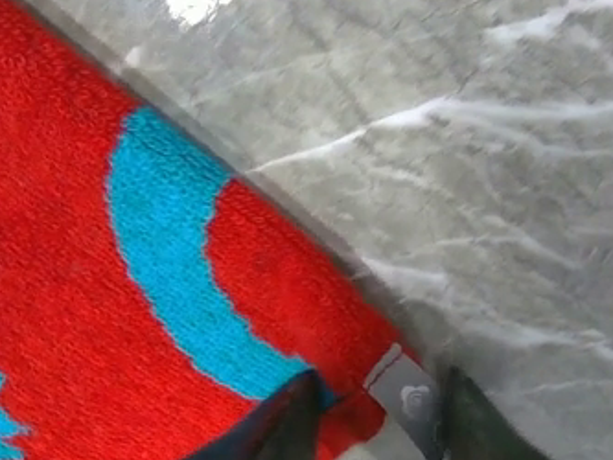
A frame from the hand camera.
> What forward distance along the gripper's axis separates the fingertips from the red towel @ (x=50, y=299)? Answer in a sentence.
In the gripper's forward direction, the gap from the tips to the red towel @ (x=50, y=299) measures 11 mm.
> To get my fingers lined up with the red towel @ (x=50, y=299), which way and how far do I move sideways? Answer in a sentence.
The left/right displacement of the red towel @ (x=50, y=299) relative to the tool tip is 66 mm to the left.
